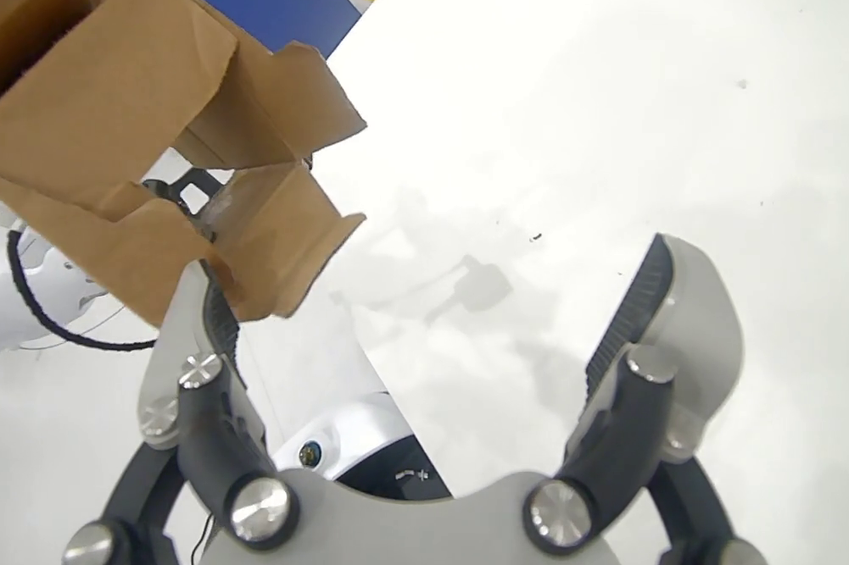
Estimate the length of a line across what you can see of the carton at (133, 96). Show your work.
Actual size: about 8.6 cm
Opposite edges: (28, 223), (210, 6)
Apparent size = sqrt((210 - 28)^2 + (223 - 6)^2) = 283 px
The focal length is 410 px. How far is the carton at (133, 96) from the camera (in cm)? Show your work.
Depth = focal length * actual size / apparent size = 410 * 8.6 / 283 = 12.5 cm
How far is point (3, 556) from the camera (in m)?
1.917
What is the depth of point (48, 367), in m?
2.384
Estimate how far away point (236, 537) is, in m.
0.054
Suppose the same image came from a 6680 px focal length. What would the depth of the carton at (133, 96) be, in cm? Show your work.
Depth = focal length * actual size / apparent size = 6680 * 8.6 / 283 = 203.0 cm
